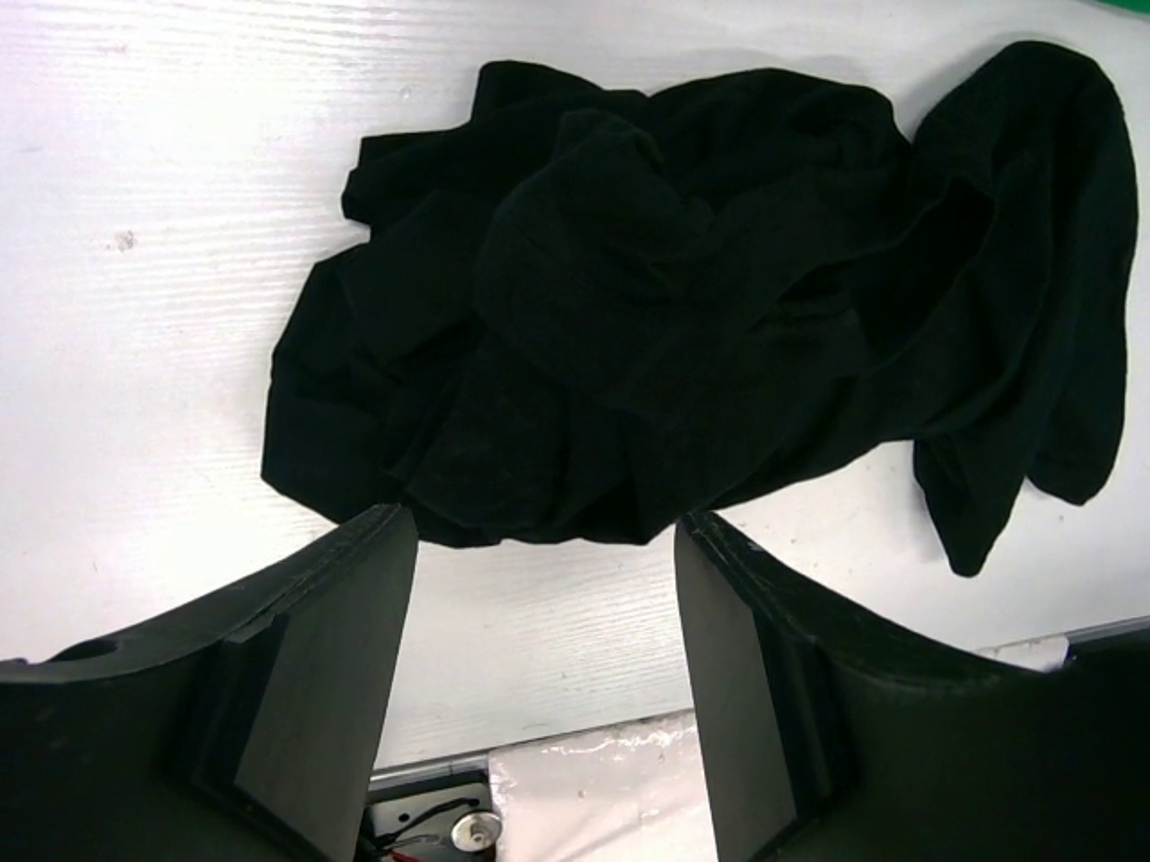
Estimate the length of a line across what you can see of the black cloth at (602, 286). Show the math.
True size ≈ 38.5 cm
Edges: (314, 270), (1123, 315)
Apparent size = √((1123 - 314)² + (315 - 270)²) = 810 px
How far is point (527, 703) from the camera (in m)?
0.399
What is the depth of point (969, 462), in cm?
35.1
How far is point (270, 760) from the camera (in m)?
0.081
